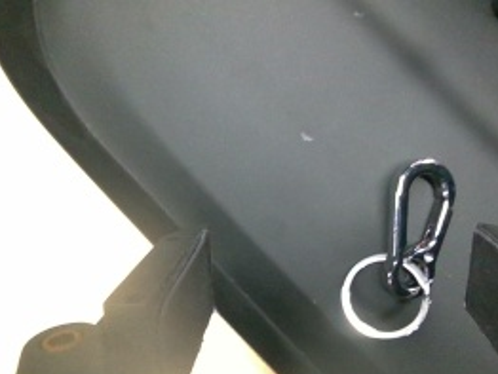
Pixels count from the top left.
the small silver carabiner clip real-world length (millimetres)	51
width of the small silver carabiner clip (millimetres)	21
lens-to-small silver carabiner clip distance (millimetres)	148
